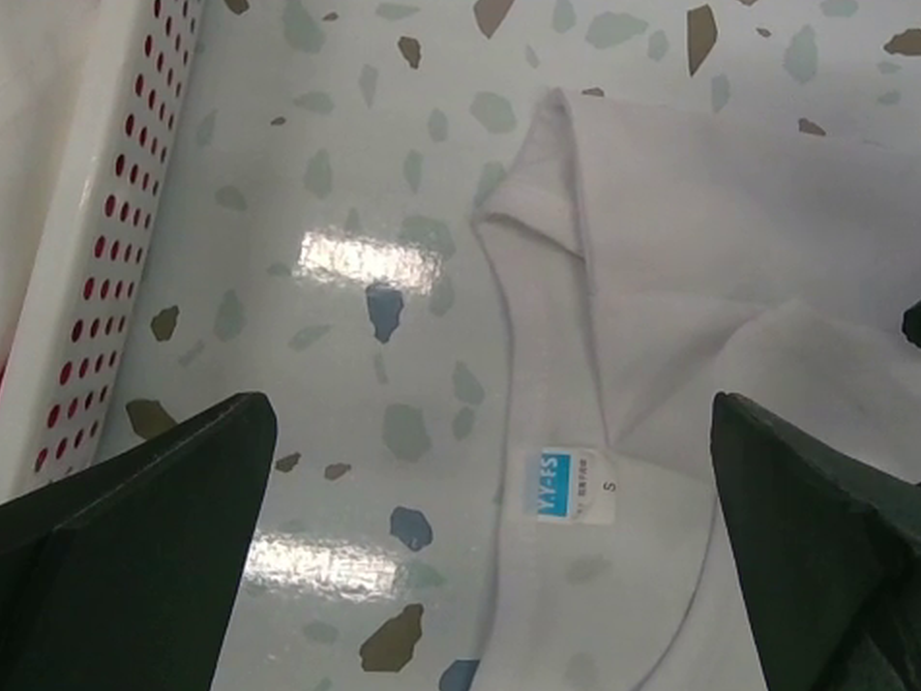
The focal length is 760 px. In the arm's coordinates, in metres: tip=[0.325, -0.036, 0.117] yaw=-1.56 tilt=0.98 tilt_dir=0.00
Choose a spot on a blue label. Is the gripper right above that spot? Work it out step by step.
Blue label: at (554, 463)
Where the gripper would land: (497, 402)
Offset right in the image ~ 0.019 m
Offset up in the image ~ -0.020 m
Image right, in the arm's axes = (cos(yaw), sin(yaw)) = (cos(-1.56), sin(-1.56)) = (0.011, -1.000)
Image up, in the arm's axes = (-sin(yaw), cos(yaw)) = (1.000, 0.011)
Move = offset right * image right + offset up * image up = 0.019 * (0.011, -1.000) + (-0.020) * (1.000, 0.011) = (-0.020, -0.019) m
Goal = tip + move = (0.325, -0.036) + (-0.020, -0.019) = (0.305, -0.055) m
Distance to move = sqrt((-0.020)**2 + (-0.019)**2) = 0.028 m
Lined up (within 0.02 m)? 0.028 >= 0.02, so no
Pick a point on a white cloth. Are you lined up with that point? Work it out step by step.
White cloth: at (680, 256)
Where the gripper would land: (497, 402)
Offset right in the image ~ 0.063 m
Offset up in the image ~ 0.050 m
Image right, in the arm's axes = (cos(yaw), sin(yaw)) = (cos(-1.56), sin(-1.56)) = (0.011, -1.000)
Image up, in the arm's axes = (-sin(yaw), cos(yaw)) = (1.000, 0.011)
Move = offset right * image right + offset up * image up = 0.063 * (0.011, -1.000) + 0.050 * (1.000, 0.011) = (0.051, -0.062) m
Goal = tip + move = (0.325, -0.036) + (0.051, -0.062) = (0.376, -0.098) m
Distance to move = sqrt(0.051**2 + (-0.062)**2) = 0.080 m
Lined up (within 0.02 m)? 0.080 >= 0.02, so no
